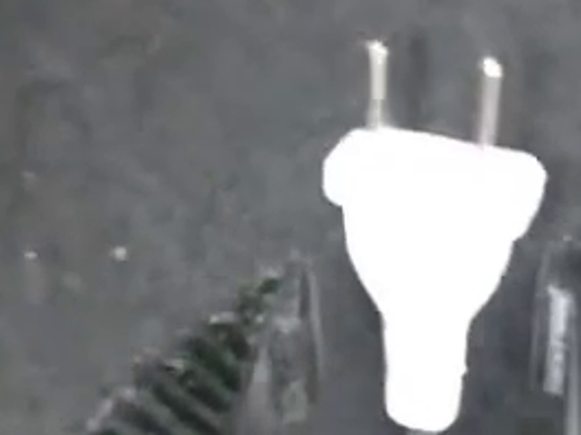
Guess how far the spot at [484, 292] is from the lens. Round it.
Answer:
12 cm
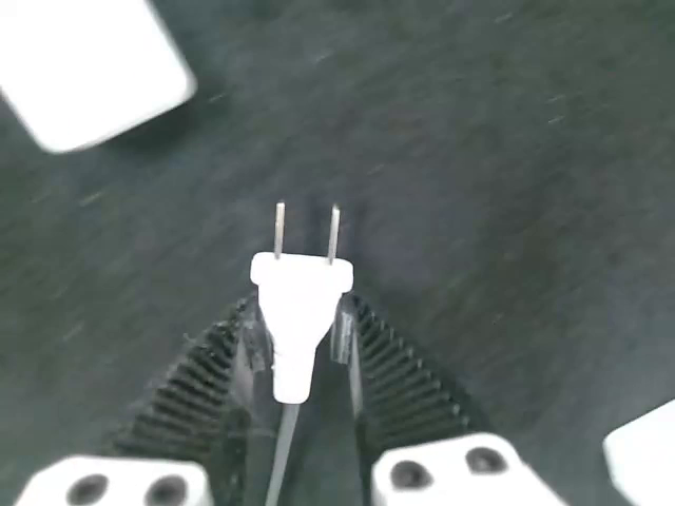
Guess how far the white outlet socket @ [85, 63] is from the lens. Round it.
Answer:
9 cm
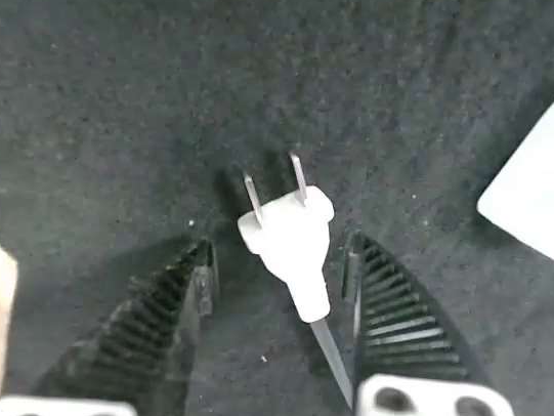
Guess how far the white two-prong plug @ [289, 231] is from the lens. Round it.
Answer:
12 cm
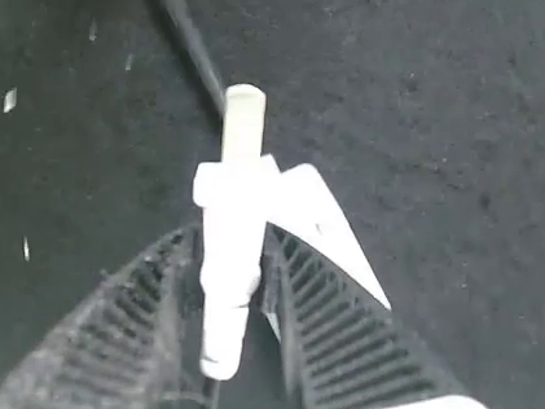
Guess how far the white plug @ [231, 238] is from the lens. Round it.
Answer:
12 cm
